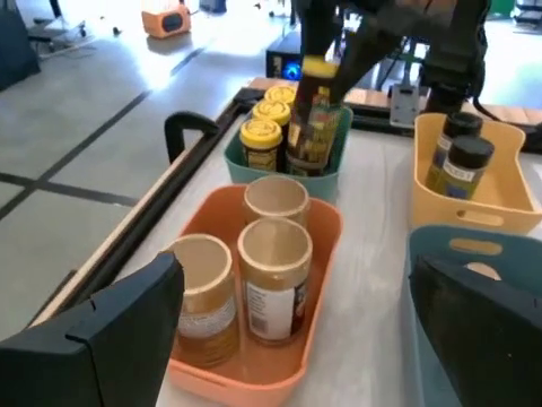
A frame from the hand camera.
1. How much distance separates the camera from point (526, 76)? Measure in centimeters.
305.5 centimetres.
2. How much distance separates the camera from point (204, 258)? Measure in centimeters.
27.5 centimetres.
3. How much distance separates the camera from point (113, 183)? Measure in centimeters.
189.2 centimetres.
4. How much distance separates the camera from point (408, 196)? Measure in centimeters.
51.7 centimetres.
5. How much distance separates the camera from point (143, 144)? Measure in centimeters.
219.9 centimetres.
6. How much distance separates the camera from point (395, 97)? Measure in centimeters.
71.7 centimetres.
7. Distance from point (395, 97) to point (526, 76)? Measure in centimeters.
311.5 centimetres.
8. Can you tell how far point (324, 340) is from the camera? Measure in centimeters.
34.4 centimetres.
